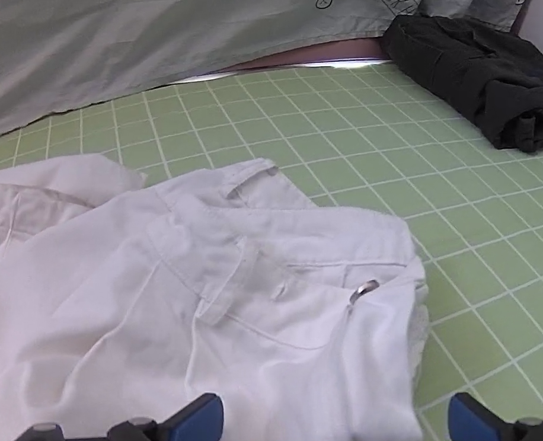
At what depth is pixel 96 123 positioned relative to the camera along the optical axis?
0.451 metres

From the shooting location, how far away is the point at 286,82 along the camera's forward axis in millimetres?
529

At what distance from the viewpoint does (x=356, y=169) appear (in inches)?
15.14

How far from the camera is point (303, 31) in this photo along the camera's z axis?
550mm

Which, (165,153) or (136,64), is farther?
(136,64)

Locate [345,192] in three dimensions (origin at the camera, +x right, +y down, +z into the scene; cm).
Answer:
(6.0, -2.3, 35.8)

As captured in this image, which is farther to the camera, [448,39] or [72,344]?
[448,39]

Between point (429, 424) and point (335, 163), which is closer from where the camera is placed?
point (429, 424)

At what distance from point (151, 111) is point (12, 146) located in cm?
16.2

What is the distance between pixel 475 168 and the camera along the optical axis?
0.400m

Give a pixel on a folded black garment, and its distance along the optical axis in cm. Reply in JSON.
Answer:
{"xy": [497, 75], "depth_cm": 44.1}

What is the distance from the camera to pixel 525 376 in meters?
0.226

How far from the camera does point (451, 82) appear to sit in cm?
47.8

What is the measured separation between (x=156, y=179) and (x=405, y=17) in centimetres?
40.4

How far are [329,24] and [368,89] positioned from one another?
11.9 cm

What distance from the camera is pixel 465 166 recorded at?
0.401 m

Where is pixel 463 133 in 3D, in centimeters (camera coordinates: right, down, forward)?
(20.9, -10.3, 45.5)

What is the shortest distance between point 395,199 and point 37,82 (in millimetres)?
425
